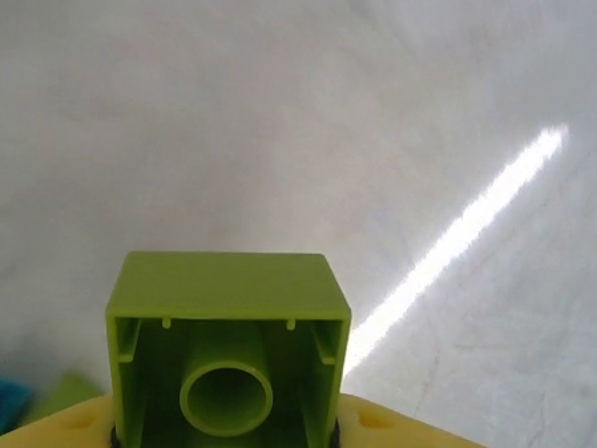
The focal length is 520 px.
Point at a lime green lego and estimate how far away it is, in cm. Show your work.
Pixel: (226, 342)
Opposite edges: (116, 400), (337, 400)
Apparent size = 337 − 116 = 221 px
True size ≈ 3.0 cm
Depth = focal length × true size / apparent size = 520 × 3.0 / 221 = 7.1 cm
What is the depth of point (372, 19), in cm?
14.8
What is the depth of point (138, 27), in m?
0.147
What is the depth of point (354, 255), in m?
0.157
